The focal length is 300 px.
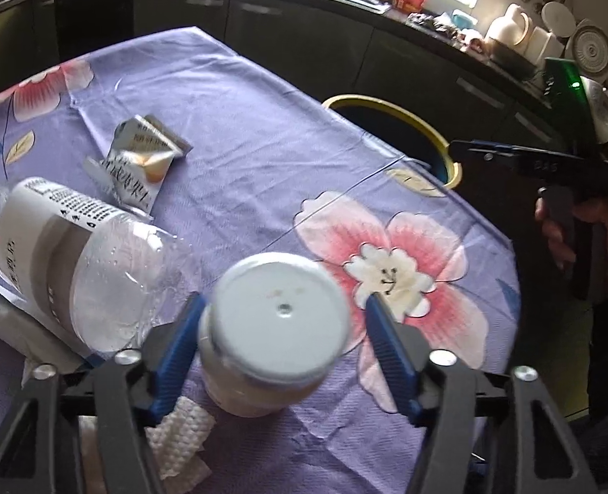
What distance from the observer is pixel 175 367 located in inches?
3.03

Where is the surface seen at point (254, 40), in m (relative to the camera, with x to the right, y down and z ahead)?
(-0.131, -0.568, 0.691)

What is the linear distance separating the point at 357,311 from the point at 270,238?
0.236 feet

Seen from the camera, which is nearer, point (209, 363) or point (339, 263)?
point (209, 363)

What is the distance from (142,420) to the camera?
58 millimetres

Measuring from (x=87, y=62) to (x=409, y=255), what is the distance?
16.47 inches

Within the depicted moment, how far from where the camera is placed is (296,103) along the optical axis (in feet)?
0.99

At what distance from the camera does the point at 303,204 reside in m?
0.22

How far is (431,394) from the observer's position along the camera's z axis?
0.07m

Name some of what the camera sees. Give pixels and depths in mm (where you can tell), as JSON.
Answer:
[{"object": "clear plastic bottle", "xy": [75, 260]}, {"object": "crumpled wrapper", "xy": [138, 171], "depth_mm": 162}, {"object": "white tissue", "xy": [183, 442], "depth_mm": 107}, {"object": "white jar", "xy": [282, 339], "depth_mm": 75}]

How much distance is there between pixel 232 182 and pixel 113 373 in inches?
6.87

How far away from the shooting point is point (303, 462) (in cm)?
12.2

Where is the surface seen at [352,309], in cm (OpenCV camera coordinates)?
(3.0, 3.8, 18.0)

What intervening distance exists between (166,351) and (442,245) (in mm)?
220

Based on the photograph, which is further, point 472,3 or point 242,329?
point 472,3

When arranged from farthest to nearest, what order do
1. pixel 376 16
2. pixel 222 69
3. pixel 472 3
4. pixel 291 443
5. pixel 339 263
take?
pixel 472 3, pixel 376 16, pixel 222 69, pixel 339 263, pixel 291 443

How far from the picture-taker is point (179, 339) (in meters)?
0.08

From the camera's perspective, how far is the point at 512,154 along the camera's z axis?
0.17 m
